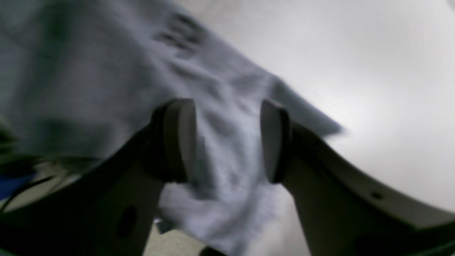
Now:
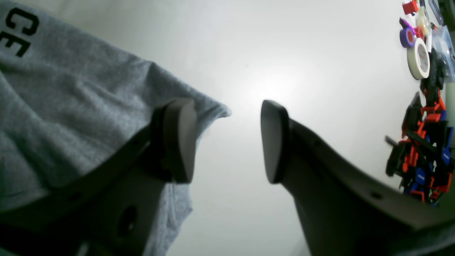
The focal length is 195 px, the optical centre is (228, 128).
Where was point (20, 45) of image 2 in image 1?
[185, 50]
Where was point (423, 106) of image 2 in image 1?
out of view
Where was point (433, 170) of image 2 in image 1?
out of view
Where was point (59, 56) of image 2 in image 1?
[209, 62]
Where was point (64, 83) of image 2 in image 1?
[209, 85]
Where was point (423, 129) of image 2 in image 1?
out of view
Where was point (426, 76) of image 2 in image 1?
out of view
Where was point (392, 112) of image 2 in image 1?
out of view
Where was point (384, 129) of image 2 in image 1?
out of view
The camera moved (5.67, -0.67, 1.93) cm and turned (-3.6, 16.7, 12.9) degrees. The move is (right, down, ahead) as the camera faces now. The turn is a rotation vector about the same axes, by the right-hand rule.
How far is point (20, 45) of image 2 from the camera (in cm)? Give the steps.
In image 1: (185, 50)
Lens distortion: too large to triangulate
Estimated depth ≈ 16.9 cm
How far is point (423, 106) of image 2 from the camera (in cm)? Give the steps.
In image 1: out of view, so can't triangulate
Estimated depth ≈ 52.3 cm
